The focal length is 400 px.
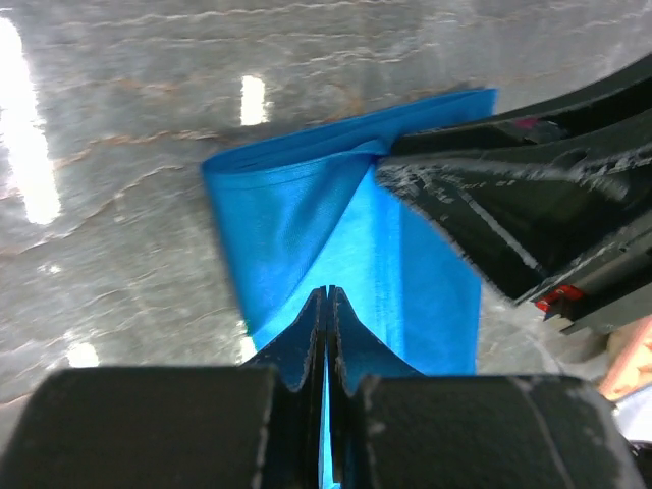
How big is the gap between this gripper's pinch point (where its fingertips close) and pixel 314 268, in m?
0.053

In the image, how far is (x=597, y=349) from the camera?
446 millimetres

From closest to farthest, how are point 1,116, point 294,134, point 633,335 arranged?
point 1,116, point 294,134, point 633,335

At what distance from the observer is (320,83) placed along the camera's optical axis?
0.531ft

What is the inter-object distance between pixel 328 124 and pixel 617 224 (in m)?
0.112

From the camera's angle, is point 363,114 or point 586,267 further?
point 363,114

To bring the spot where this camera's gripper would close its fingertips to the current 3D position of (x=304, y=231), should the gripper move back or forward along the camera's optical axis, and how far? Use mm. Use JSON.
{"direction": "forward", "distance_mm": 37}

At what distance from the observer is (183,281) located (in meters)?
0.179

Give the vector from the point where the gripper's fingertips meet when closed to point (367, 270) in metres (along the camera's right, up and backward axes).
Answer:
(0.021, 0.005, -0.070)

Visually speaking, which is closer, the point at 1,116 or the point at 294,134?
the point at 1,116

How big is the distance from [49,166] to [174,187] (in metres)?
0.041

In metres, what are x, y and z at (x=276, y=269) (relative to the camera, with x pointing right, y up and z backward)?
(-0.026, -0.011, -0.188)

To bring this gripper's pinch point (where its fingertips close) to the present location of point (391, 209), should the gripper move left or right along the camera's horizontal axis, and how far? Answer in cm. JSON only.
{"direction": "right", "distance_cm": 3.2}

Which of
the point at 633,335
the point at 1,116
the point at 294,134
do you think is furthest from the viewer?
the point at 633,335

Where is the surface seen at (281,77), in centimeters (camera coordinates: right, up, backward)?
(-2.0, 6.5, -15.4)

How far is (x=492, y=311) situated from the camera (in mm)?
307

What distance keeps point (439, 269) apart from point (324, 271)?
7.3 cm

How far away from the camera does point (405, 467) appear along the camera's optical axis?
29mm

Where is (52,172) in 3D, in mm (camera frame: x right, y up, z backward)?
(-97, 25, -136)

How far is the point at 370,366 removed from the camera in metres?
0.079

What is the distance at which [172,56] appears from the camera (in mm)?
135

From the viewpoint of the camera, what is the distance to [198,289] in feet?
0.606

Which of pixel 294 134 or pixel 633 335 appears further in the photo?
pixel 633 335

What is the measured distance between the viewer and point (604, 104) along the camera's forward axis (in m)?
0.135

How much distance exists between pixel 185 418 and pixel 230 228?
0.144 m

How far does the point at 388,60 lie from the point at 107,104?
4.36 inches

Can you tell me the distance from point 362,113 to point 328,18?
4.1 cm
